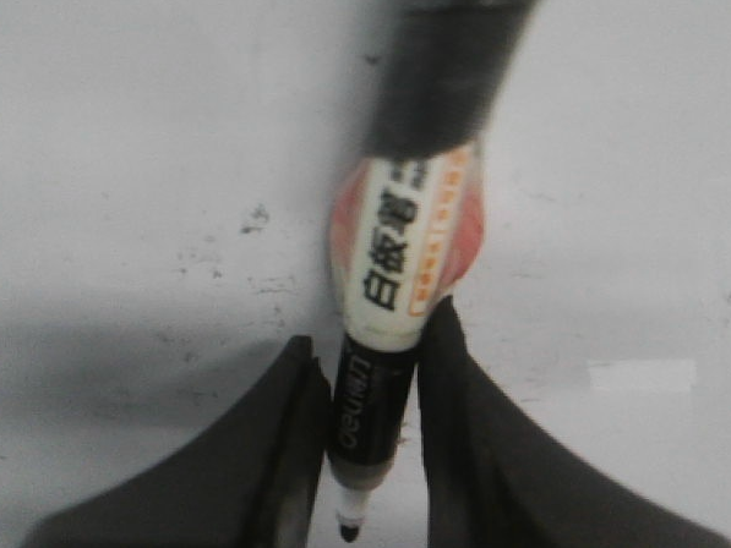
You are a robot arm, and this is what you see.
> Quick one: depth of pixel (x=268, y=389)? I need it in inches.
3.8 inches.
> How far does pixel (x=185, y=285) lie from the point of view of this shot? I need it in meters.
0.135 meters.
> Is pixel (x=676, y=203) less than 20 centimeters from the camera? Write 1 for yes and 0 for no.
1
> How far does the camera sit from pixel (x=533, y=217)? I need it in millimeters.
123 millimeters.
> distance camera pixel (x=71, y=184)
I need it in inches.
4.9 inches.
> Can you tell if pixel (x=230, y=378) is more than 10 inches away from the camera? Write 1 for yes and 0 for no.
0
